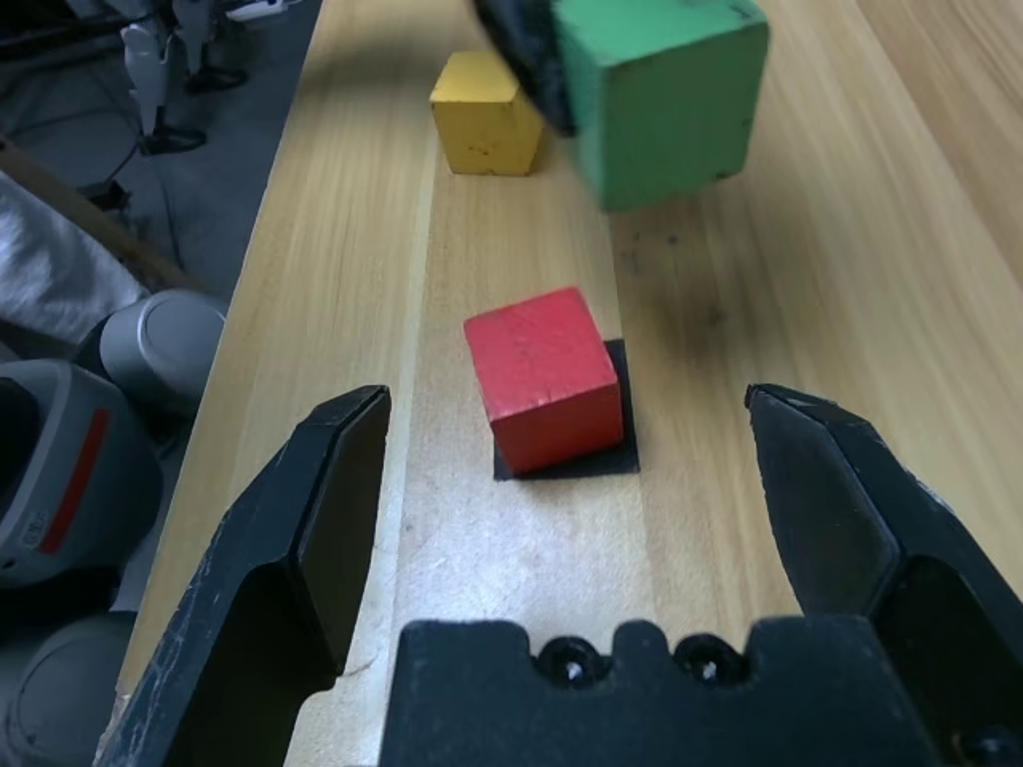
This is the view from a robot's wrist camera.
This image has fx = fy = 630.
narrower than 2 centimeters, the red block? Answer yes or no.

no

